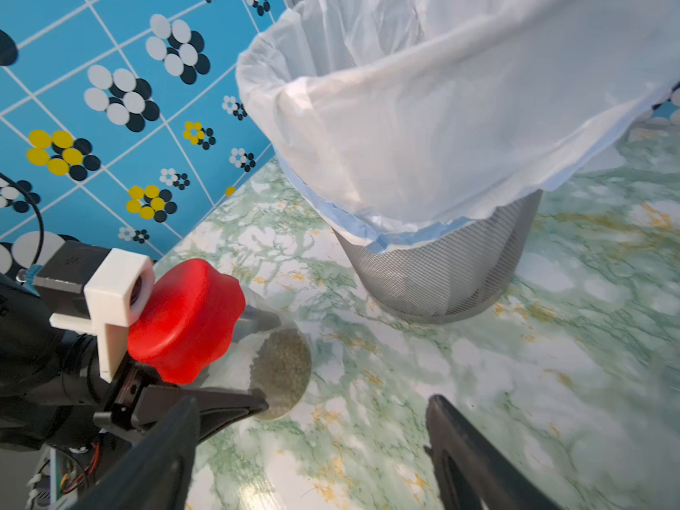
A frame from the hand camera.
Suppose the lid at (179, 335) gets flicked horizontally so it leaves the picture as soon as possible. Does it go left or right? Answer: Left
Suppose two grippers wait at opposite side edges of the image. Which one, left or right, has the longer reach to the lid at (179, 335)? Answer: Right
